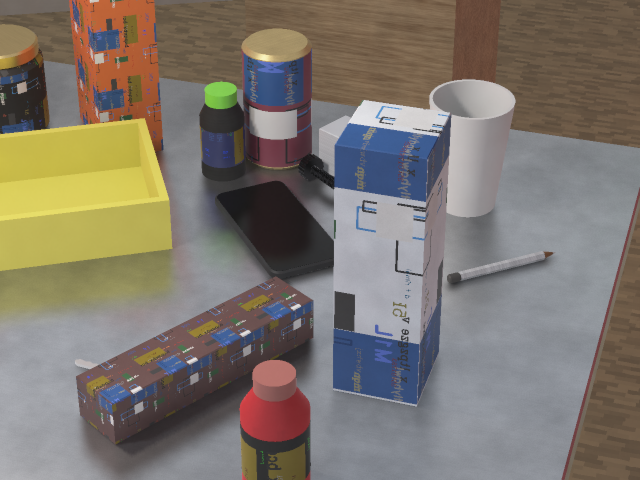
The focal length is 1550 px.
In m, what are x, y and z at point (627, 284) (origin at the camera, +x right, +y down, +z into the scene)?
(0.592, 0.086, 2.978)

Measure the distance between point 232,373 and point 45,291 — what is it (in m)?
0.207

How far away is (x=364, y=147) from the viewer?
1082mm

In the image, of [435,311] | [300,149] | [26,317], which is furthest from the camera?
[300,149]

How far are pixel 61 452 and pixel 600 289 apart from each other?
18.91 inches

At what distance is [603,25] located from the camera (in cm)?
395.3

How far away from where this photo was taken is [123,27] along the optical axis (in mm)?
1438

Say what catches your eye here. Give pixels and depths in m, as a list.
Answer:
- can [277, 98]: 1.444 m
- bottle [222, 133]: 1.444 m

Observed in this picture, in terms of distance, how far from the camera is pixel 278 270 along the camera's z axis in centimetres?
133.2

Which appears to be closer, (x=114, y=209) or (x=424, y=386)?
(x=424, y=386)

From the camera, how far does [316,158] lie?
1.464m

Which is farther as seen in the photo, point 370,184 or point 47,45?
point 47,45

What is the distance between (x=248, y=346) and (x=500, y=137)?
1.059 ft

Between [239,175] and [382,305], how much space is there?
369 millimetres

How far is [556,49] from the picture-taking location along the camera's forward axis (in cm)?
383.7

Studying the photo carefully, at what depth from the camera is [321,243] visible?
1367 millimetres

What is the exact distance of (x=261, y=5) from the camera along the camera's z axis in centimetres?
262.2

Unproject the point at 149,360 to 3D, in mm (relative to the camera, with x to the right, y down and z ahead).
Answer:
(-130, 92, 1175)
